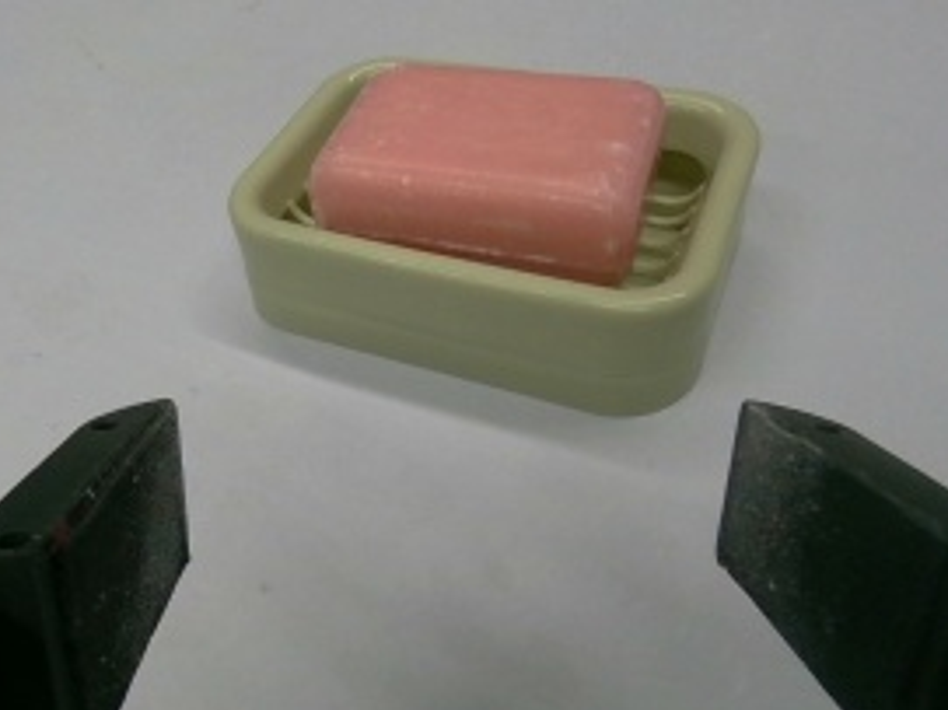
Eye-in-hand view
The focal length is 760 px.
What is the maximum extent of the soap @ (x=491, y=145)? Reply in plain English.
7 centimeters or so.
